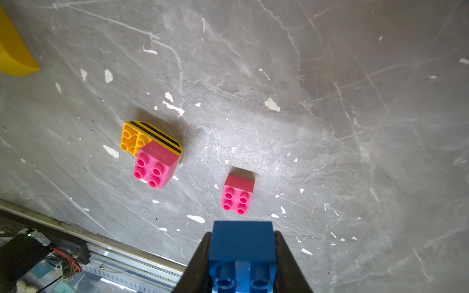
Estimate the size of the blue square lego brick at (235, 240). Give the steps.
Actual size ≈ 3.1 cm
Opposite edges: (210, 240), (274, 241)
Size in the image = √((274 - 210)² + (241 - 240)²) = 64 px
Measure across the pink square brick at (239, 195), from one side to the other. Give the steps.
Actual size ≈ 3.1 cm
Opposite edges: (223, 191), (251, 198)
Size in the image = √((251 - 223)² + (198 - 191)²) = 29 px
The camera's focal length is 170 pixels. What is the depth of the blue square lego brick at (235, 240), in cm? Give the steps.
Distance = focal length · actual size / size in the image = 170 · 3.1 / 64 = 8.2 cm
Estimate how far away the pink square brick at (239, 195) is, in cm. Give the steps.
Distance = focal length · actual size / size in the image = 170 · 3.1 / 29 = 18.2 cm
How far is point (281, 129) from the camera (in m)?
0.16
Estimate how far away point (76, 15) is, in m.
0.15
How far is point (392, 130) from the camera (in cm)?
14.2
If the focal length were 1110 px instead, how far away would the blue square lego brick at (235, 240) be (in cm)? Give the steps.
Distance = focal length · actual size / size in the image = 1110 · 3.1 / 64 = 53.8 cm
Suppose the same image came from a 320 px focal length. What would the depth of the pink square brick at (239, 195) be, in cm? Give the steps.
Distance = focal length · actual size / size in the image = 320 · 3.1 / 29 = 34.2 cm
